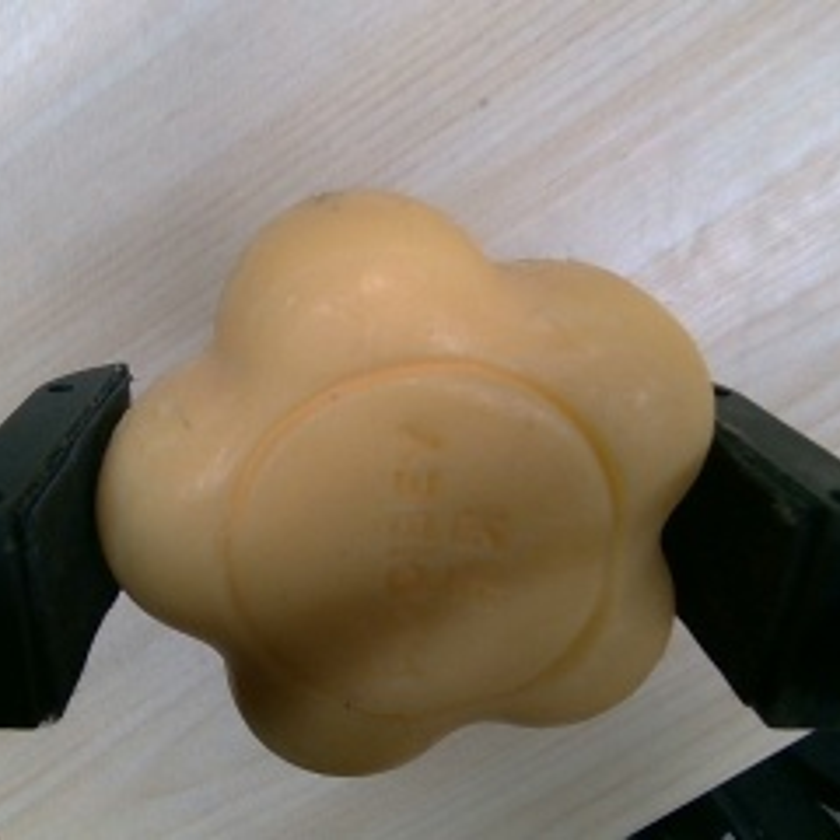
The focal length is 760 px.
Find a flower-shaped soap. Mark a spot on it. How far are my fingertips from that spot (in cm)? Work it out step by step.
Where the fingertips would meet: at (398, 463), depth ≈ 11.2 cm
Flower-shaped soap: at (397, 477), depth ≈ 7.1 cm
Forward = object depth − fingertip depth = 7.1 − 11.2 = -4.1 cm
Right of the fingertips ≈ -0.4 cm
Down from the fingertips ≈ -0.1 cm
Total distance = √(forward² + right² + down²) = √((-4.1)² + (-0.4)² + (-0.1)²) = 4.1 cm
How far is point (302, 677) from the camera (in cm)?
7.7
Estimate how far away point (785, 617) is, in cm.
7.4
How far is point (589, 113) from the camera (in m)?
0.134
